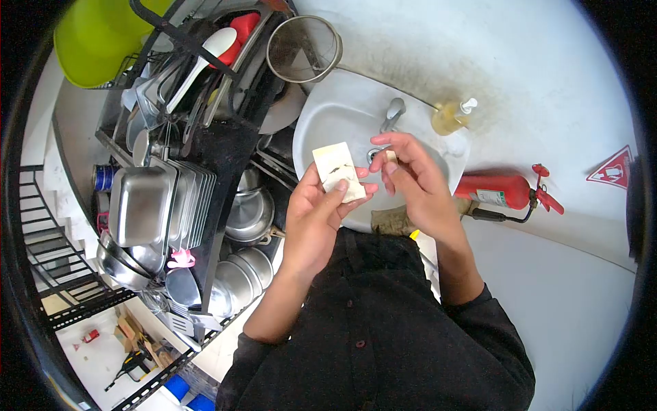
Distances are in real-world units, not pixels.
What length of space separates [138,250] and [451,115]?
906 millimetres

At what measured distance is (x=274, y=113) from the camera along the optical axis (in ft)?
2.746

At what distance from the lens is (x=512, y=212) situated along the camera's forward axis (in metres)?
0.475

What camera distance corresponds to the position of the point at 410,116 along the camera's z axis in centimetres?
53.1

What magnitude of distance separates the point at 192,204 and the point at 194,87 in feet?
0.767

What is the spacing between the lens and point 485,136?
479 mm

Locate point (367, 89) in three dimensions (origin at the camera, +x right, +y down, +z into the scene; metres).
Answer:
(0.140, -0.367, 0.563)

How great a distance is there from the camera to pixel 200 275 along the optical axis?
0.449 meters

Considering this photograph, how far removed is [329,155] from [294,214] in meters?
0.076

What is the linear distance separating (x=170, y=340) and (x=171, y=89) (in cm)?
333.1

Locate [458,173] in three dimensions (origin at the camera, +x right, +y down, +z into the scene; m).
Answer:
(0.400, -0.105, 0.517)

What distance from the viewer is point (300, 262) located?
224mm

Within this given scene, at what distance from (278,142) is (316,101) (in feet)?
1.182

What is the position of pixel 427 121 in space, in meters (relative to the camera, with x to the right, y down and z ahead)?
(0.306, -0.254, 0.519)

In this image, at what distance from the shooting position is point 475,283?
0.244 meters

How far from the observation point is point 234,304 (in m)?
0.709

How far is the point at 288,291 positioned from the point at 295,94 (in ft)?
2.588

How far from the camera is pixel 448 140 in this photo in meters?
0.517
